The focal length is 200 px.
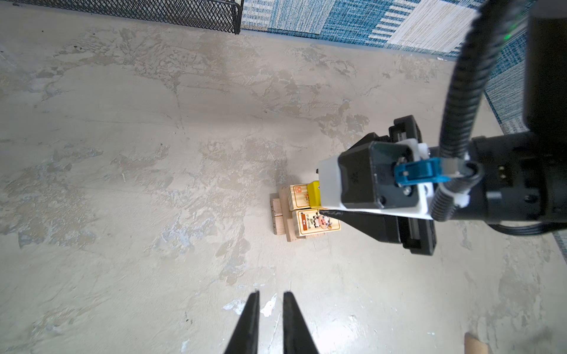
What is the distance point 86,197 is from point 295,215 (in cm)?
26.5

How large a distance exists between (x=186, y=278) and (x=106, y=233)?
11.1 centimetres

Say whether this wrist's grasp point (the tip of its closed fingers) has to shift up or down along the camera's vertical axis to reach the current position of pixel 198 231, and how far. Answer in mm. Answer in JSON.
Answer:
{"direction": "down", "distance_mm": 28}

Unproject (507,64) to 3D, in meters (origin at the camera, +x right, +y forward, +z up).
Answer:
(0.694, 0.586, 0.293)

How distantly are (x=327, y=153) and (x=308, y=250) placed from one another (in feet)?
0.55

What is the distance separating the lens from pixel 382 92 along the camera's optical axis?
0.47 meters

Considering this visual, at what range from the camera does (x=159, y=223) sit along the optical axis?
0.876 feet

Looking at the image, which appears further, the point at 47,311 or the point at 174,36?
the point at 174,36

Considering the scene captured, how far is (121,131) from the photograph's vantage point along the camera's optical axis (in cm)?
28.7

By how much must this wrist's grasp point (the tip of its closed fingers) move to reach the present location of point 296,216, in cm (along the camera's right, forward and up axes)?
(3.0, 15.1, -0.2)

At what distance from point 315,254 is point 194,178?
21.7cm

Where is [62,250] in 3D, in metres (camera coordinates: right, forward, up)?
(-0.245, 0.232, -0.088)

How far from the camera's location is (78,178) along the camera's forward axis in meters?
0.26

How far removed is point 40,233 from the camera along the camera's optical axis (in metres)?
0.23

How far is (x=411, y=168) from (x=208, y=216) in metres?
0.25

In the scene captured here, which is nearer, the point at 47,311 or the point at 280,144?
the point at 47,311

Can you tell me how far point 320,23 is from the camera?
45.8cm

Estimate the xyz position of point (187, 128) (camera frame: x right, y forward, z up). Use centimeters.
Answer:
(-13.4, 31.5, 6.2)

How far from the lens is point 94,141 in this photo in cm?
27.4

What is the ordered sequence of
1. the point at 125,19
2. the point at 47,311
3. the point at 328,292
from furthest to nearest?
the point at 125,19, the point at 328,292, the point at 47,311

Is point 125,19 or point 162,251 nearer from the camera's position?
point 162,251

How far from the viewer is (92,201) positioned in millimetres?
254

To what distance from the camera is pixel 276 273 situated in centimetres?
28.9

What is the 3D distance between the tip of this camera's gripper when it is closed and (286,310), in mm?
19

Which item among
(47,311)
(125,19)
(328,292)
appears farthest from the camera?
(125,19)

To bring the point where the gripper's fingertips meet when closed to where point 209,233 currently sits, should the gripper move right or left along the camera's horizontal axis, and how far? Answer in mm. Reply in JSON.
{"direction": "left", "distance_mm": 88}

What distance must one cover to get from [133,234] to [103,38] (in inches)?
11.86
